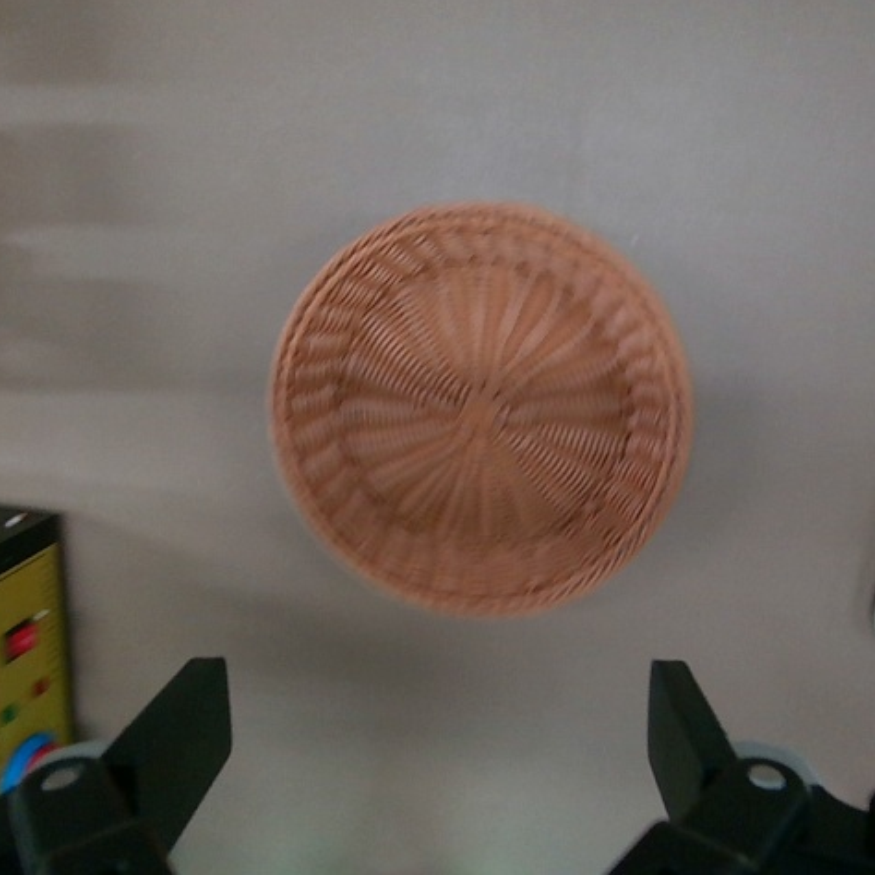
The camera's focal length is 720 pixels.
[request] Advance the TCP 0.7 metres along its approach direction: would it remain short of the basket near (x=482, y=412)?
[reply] No
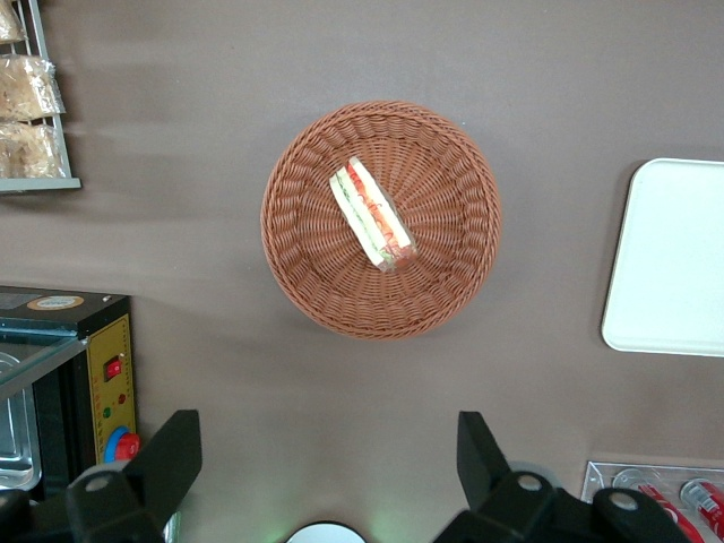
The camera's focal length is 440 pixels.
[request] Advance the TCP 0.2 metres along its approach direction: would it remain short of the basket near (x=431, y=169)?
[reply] Yes
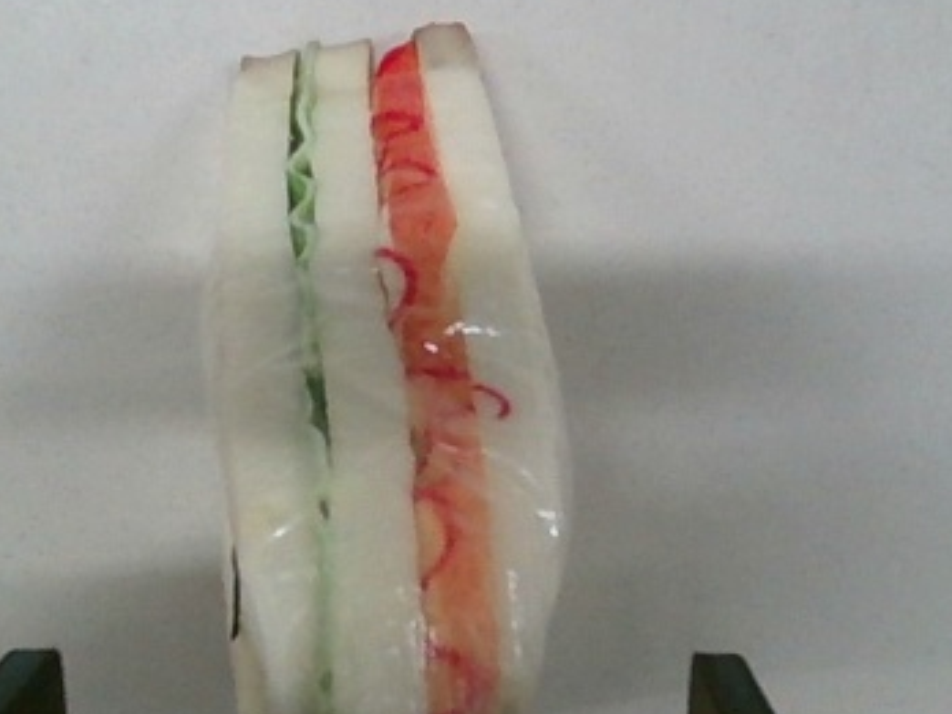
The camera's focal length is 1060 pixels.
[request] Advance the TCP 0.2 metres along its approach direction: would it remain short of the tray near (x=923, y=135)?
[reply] No
